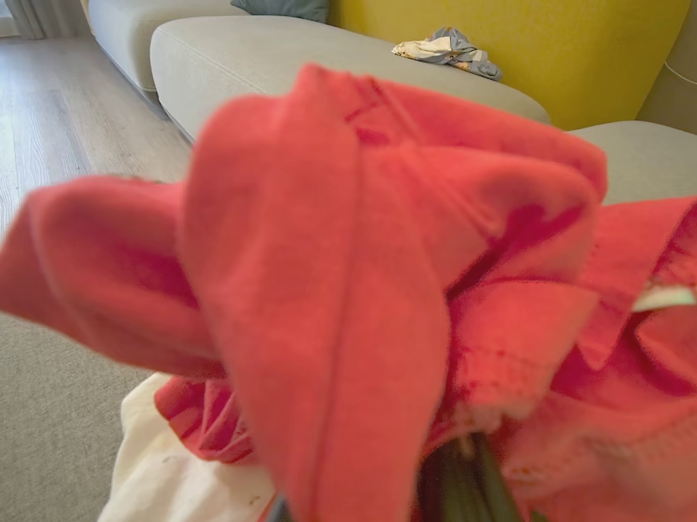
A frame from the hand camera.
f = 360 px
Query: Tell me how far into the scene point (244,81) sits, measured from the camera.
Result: 27.8in, roughly.
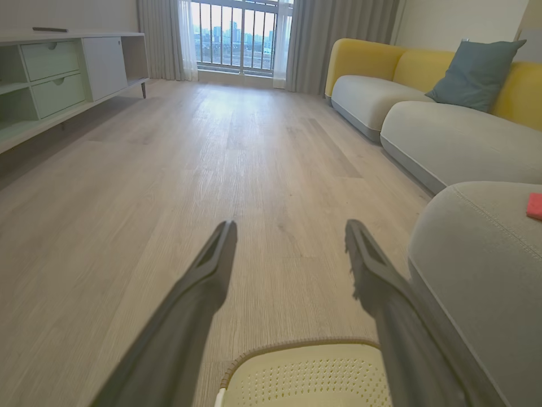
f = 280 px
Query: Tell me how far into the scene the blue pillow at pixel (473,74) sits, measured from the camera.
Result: 60.3in, roughly.
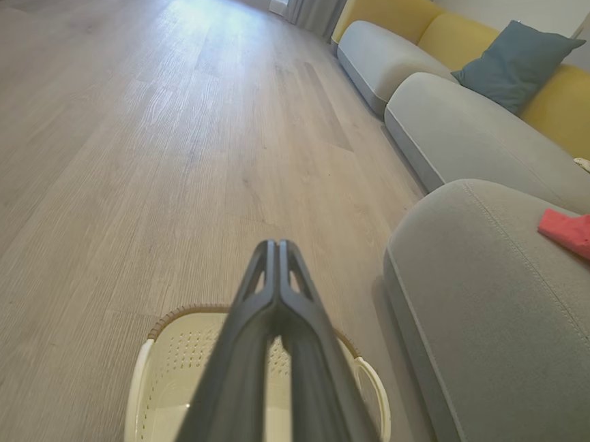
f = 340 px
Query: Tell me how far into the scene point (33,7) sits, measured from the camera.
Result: 50.5in, roughly.
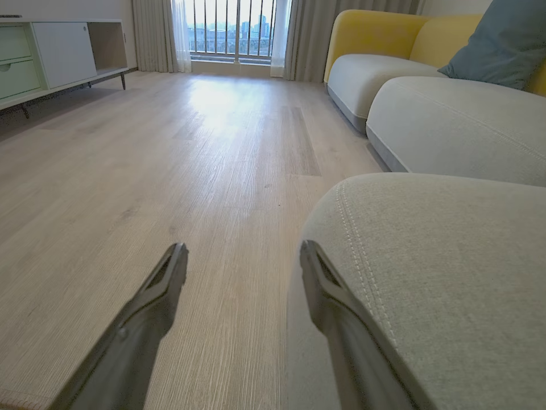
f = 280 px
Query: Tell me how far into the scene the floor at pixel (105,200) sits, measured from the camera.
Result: 34.4in, roughly.
